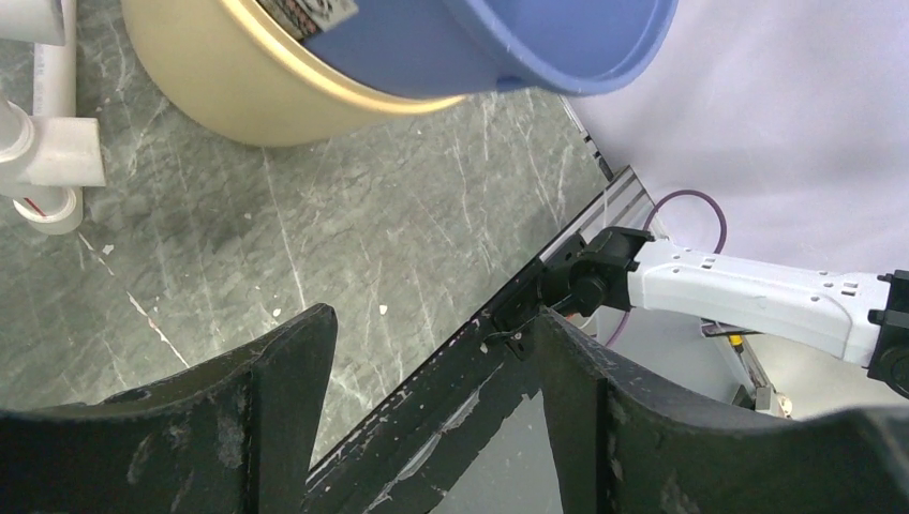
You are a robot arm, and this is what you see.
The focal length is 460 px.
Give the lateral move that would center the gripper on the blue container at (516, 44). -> Around 2.8 cm right.
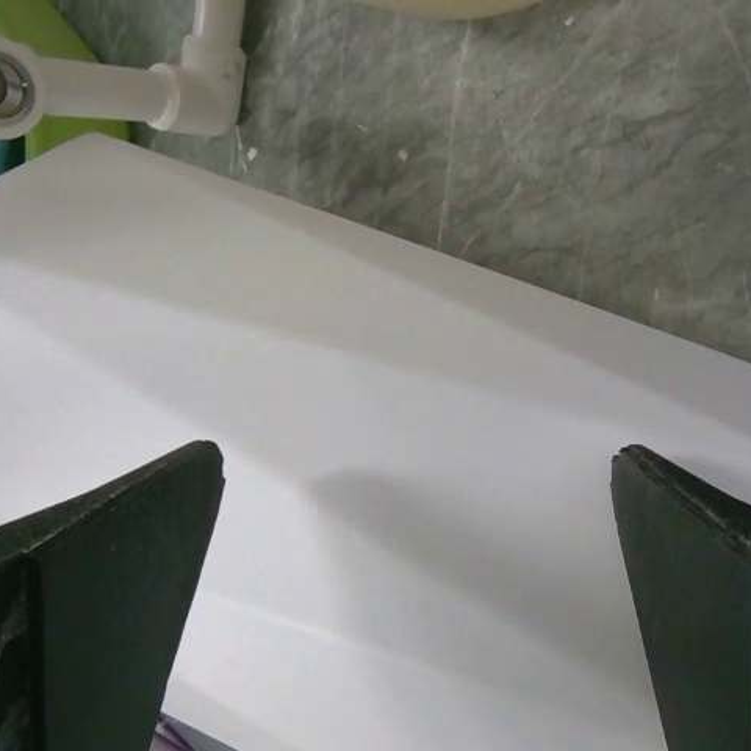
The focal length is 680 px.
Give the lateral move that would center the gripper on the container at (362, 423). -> Around 1.6 cm left.
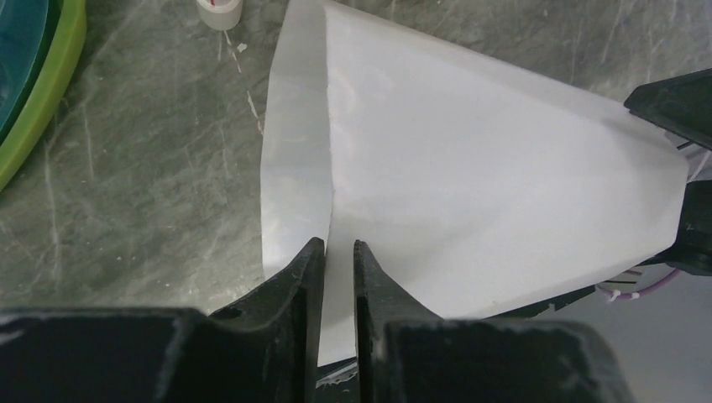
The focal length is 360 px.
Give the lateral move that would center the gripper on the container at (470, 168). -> Around 6.2 cm right.
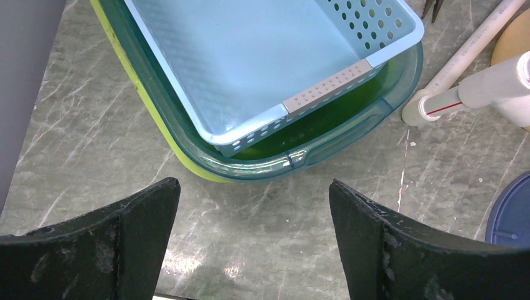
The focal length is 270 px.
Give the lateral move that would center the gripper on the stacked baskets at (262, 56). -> Around 0.2 cm right.
